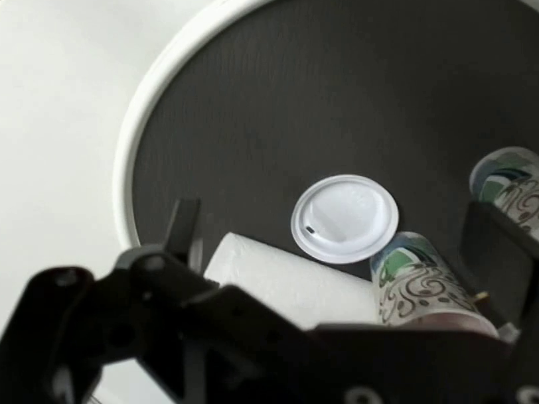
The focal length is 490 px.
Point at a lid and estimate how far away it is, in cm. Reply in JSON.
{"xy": [345, 215], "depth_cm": 43.5}
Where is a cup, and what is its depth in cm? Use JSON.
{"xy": [422, 298], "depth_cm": 36.1}
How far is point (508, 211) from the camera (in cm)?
34.4
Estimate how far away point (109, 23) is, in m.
0.388
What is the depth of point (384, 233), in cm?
43.4
